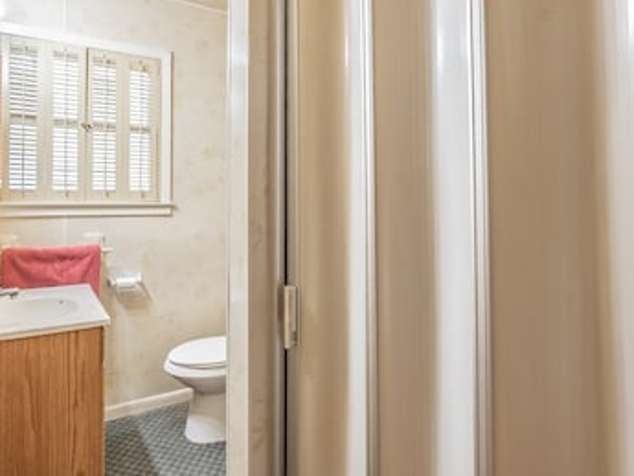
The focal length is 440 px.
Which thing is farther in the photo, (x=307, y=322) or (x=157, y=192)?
(x=157, y=192)

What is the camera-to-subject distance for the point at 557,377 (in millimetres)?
676

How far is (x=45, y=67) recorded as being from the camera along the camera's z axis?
2.01 meters

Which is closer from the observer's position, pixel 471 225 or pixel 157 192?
pixel 471 225

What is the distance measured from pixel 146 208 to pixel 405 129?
6.51 ft

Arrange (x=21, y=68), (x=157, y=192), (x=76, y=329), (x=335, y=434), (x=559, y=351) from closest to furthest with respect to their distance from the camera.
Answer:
(x=559, y=351) < (x=335, y=434) < (x=76, y=329) < (x=21, y=68) < (x=157, y=192)

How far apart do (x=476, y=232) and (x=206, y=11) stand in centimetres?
248

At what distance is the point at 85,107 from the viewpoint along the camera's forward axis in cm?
218

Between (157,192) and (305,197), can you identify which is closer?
(305,197)

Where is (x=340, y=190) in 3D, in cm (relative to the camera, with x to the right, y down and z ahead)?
(4, -11, 98)

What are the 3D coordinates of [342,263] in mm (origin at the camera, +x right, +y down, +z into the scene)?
(43, 50, 988)

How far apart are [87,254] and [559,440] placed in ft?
6.92

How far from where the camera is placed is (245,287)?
1025 mm

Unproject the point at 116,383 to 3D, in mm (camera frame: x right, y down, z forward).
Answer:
(-1143, 805, 2396)

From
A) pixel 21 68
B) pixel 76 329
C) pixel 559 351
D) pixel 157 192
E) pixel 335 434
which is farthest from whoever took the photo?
pixel 157 192

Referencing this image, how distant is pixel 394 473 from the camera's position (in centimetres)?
90

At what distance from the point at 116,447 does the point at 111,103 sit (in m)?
1.79

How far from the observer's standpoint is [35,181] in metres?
2.05

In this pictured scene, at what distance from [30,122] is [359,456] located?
2.16 m

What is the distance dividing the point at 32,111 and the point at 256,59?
67.1 inches

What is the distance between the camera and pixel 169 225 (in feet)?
8.35

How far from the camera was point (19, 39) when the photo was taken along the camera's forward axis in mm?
1922

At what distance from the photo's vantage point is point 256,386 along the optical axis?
41.4 inches
